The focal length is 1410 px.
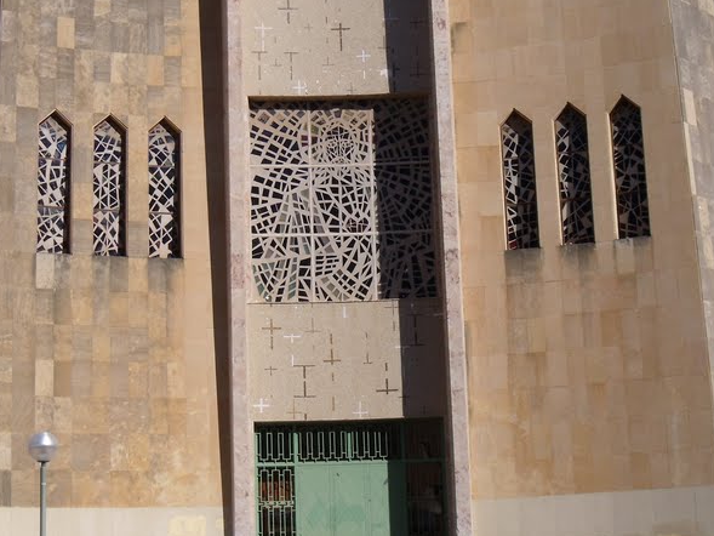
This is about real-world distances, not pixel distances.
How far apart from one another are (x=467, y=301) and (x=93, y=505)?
22.6 feet

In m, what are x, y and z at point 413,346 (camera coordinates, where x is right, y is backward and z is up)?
(0.94, -23.29, -1.29)

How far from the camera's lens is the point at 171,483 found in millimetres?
22475

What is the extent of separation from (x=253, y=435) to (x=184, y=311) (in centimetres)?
234

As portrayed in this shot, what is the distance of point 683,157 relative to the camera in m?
23.1

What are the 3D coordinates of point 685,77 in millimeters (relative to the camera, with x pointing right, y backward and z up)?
(5489, -23526, 3191)

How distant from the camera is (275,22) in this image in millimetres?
24242

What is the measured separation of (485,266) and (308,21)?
526 centimetres

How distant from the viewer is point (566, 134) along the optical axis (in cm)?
2393

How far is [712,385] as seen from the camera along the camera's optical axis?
22.2m

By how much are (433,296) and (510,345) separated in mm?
1525

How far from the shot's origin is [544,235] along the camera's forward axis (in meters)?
23.3

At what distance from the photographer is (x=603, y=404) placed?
2259 cm

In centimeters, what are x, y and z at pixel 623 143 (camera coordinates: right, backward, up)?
(449, -2368, 209)

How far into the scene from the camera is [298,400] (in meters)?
23.0

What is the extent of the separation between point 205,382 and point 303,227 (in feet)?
10.1

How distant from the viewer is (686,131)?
23156 millimetres

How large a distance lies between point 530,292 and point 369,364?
2906mm
